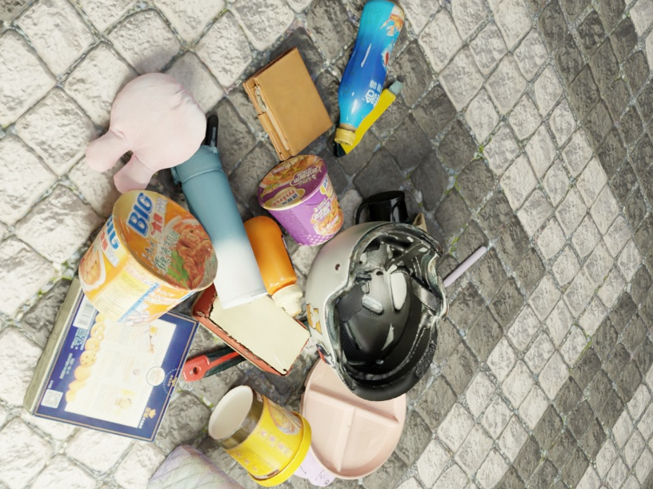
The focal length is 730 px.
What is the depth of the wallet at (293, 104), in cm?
106.6
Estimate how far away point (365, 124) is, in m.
1.15
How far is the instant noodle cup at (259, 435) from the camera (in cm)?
108.1
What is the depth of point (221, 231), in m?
0.94
